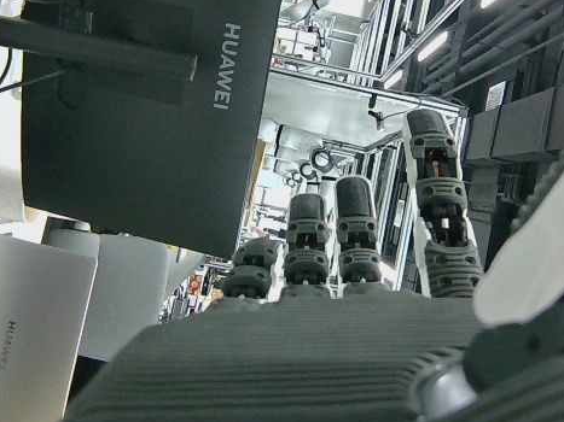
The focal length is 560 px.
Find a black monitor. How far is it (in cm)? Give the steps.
Position in the image: (152, 41)
Edges: (22, 16), (269, 60)
Span in pixels = sqrt((269 - 22)^2 + (60 - 16)^2) = 251 px
Physical span ≈ 31.4 cm
Distance from the camera = focal length * physical span / span in pixels = 560 * 31.4 / 251 = 70.1 cm
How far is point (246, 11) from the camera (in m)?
0.671
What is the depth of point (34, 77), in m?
0.720
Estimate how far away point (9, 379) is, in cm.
73.6
